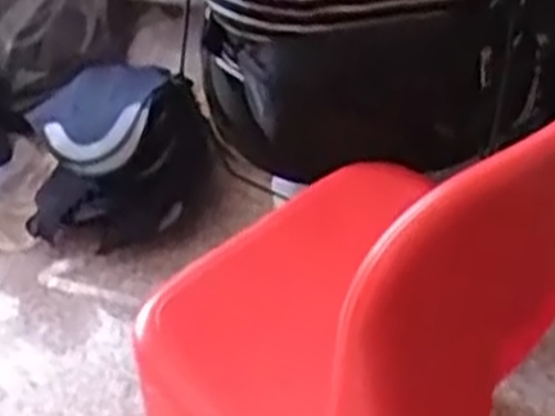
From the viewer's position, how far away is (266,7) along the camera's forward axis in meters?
0.947

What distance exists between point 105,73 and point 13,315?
37.9 cm

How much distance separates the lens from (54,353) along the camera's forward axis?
1291 mm

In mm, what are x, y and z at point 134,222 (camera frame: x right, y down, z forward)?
(-207, 20, 1418)

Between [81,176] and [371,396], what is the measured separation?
92.3cm

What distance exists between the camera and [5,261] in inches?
58.05

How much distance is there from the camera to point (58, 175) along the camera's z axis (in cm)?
140.8

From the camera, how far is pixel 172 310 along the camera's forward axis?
0.807m

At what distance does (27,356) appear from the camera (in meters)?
1.296

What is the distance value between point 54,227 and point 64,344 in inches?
8.01

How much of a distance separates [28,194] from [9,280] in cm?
23.2

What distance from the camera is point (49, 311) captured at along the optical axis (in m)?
1.361

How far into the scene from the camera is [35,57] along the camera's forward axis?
5.992 ft

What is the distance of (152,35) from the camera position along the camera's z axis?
1.902 meters

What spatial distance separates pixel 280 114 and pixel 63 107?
21.65 inches

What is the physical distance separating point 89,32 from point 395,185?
103.9 cm

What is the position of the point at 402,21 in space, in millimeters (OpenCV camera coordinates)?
(123, -184, 942)

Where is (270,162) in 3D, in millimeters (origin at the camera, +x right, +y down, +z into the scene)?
(-8, -51, 1088)
